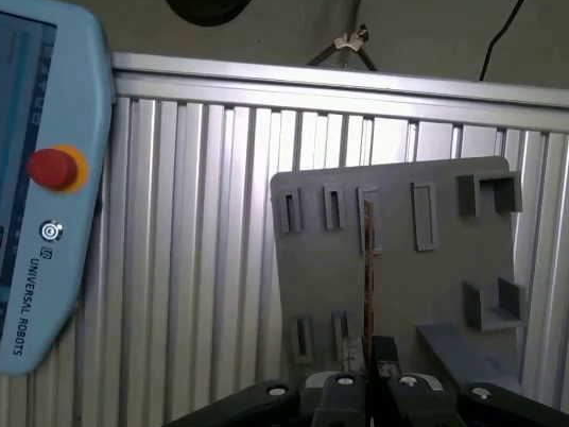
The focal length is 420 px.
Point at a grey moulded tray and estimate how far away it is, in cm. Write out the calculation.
Pixel: (443, 214)
Endpoints: (280, 275), (512, 264)
Span in pixels = sqrt((512 - 280)^2 + (275 - 264)^2) = 232 px
Physical span: about 20.4 cm
Depth = focal length * physical span / span in pixels = 420 * 20.4 / 232 = 36.9 cm
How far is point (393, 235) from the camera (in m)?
0.360
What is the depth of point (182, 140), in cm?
35.6
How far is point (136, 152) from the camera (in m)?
0.352
